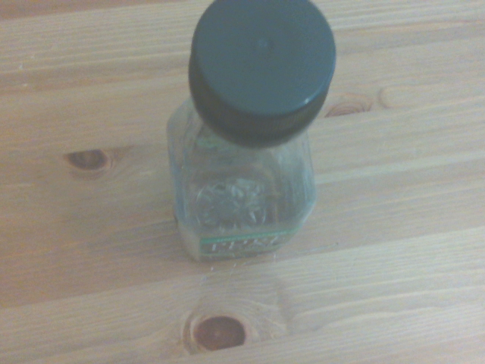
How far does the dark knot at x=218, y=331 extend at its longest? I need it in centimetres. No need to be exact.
I'd say 3 cm.
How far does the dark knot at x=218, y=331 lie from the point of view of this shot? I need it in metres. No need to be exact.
Somewhere near 0.28 m.
